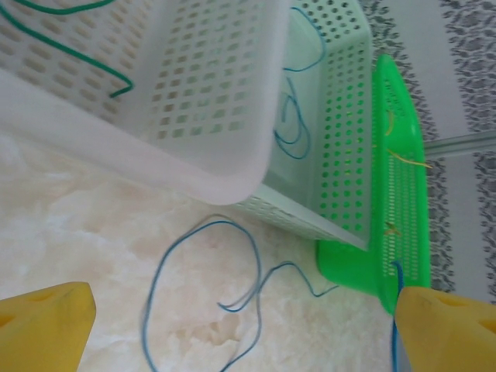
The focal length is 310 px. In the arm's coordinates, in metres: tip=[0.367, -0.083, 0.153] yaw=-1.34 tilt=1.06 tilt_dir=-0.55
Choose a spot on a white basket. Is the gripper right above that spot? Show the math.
White basket: at (202, 60)
Spot straight below the gripper: (61, 276)
Error right in the picture ≈ 0.049 m
Error up in the picture ≈ 0.145 m
Picture right, in the arm's axes = (cos(yaw), sin(yaw)) = (cos(-1.34), sin(-1.34)) = (0.229, -0.973)
Picture up, in the arm's axes = (-sin(yaw), cos(yaw)) = (0.973, 0.229)
Move = error right × picture right + error up × picture up = 0.049 × (0.229, -0.973) + 0.145 × (0.973, 0.229) = (0.152, -0.014) m
Goal = tip + move = (0.367, -0.083) + (0.152, -0.014) = (0.519, -0.097) m
Distance to move = √(0.152² + (-0.014)²) = 0.153 m
Lined up (within 0.02 m)? 0.153 ≥ 0.02, so no
